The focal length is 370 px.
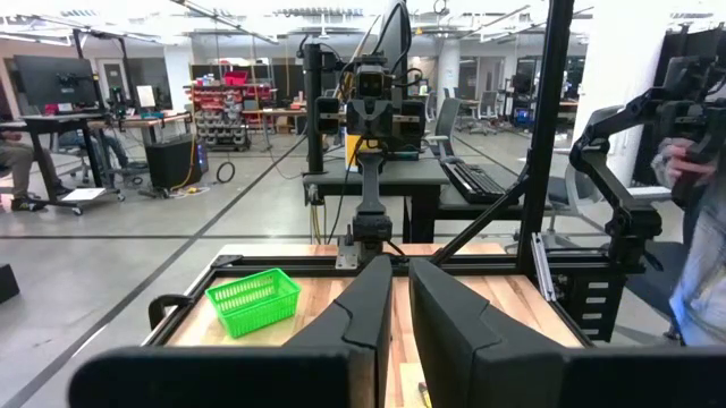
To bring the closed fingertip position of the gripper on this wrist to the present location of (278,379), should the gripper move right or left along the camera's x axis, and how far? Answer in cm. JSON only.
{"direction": "left", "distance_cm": 1.9}

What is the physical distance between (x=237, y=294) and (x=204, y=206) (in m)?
2.812

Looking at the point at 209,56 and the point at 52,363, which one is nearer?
the point at 52,363

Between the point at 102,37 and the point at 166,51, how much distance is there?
66.2 centimetres

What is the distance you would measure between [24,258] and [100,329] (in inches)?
45.78

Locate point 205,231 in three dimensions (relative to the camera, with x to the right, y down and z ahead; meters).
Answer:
(-1.200, 0.182, 2.743)

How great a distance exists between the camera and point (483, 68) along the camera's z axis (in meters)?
4.171

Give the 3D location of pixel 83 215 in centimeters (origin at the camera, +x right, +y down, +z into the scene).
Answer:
(-235.5, 7.0, 302.7)

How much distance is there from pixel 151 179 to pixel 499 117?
12.405 ft

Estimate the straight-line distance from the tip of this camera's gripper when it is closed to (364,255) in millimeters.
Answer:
642

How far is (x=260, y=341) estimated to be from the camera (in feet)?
1.842

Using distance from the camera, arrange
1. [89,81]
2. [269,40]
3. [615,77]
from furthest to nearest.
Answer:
[269,40], [89,81], [615,77]

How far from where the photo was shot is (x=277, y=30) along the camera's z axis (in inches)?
158.20

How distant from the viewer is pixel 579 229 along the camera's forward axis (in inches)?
99.46

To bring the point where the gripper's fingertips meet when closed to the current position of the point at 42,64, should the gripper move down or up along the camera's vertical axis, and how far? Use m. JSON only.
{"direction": "up", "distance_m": 1.180}

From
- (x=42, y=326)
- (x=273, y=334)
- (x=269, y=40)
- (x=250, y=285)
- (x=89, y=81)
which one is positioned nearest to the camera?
(x=273, y=334)

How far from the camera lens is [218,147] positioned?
14.349ft

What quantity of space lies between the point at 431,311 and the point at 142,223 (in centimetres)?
332.2

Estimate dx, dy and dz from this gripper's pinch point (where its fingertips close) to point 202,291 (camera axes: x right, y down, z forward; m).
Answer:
(-0.316, 0.139, 0.575)

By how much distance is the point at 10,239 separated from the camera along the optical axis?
2.644m

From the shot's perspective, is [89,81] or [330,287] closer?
[330,287]

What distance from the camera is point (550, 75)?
0.580 metres

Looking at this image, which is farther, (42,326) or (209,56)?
(209,56)

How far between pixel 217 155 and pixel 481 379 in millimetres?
4747

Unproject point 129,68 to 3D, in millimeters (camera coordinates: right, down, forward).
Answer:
(-2749, -1618, 4231)

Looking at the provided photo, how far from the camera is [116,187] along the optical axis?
3551 millimetres

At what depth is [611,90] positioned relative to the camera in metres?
2.954
